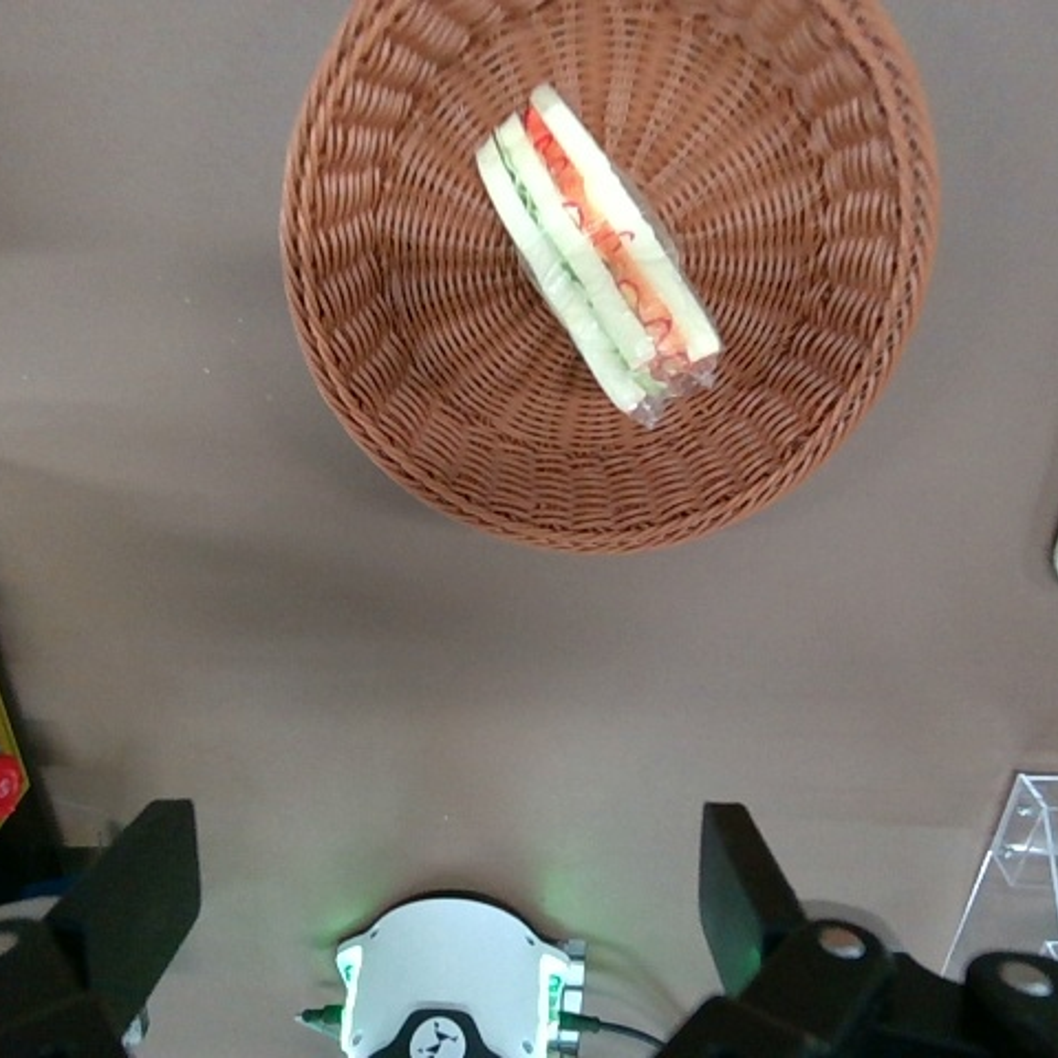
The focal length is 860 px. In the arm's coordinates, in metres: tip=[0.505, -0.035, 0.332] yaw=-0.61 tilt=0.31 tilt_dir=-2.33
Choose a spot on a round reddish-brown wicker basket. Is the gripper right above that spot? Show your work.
Round reddish-brown wicker basket: pixel (406, 331)
Going straight down, the gripper lands at: (518, 364)
Offset right in the image ≈ -0.059 m
Offset up in the image ≈ 0.018 m
Image right, in the arm's axes = (cos(yaw), sin(yaw)) = (cos(-0.61), sin(-0.61)) = (0.820, -0.573)
Image up, in the arm's axes = (-sin(yaw), cos(yaw)) = (0.573, 0.820)
Move = offset right * image right + offset up * image up = -0.059 * (0.820, -0.573) + 0.018 * (0.573, 0.820) = (-0.038, 0.049) m
New position = tip + move = (0.505, -0.035) + (-0.038, 0.049) = (0.467, 0.014) m
Distance to move = sqrt((-0.038)^2 + 0.049^2) = 0.062 m
Lined up (within 0.02 m)? 0.062 >= 0.02, so no
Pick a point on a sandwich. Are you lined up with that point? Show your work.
Sandwich: pixel (600, 247)
Going straight down, the gripper lands at: (518, 364)
Offset right in the image ≈ 0.038 m
Offset up in the image ≈ 0.070 m
Image right, in the arm's axes = (cos(yaw), sin(yaw)) = (cos(-0.61), sin(-0.61)) = (0.820, -0.573)
Image up, in the arm's axes = (-sin(yaw), cos(yaw)) = (0.573, 0.820)
Move = offset right * image right + offset up * image up = 0.038 * (0.820, -0.573) + 0.070 * (0.573, 0.820) = (0.071, 0.036) m
New position = tip + move = (0.505, -0.035) + (0.071, 0.036) = (0.576, 0.001) m
Distance to move = sqrt(0.071^2 + 0.036^2) = 0.080 m
Lined up (within 0.02 m)? 0.080 >= 0.02, so no
